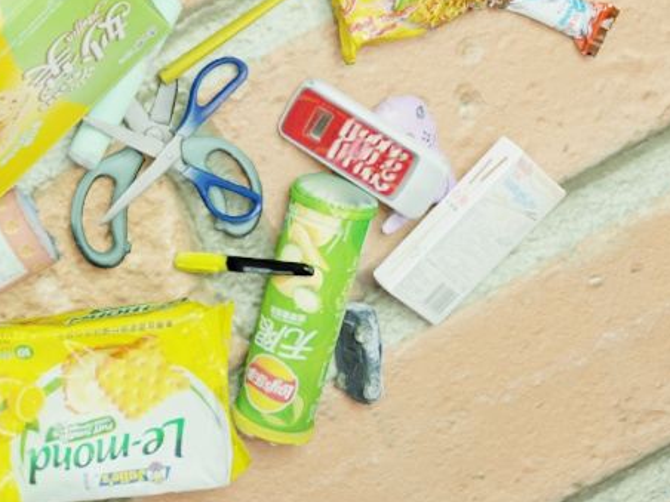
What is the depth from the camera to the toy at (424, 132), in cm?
109.5
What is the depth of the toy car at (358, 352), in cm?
114.6
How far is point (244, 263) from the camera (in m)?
1.071
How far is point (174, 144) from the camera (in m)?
1.045
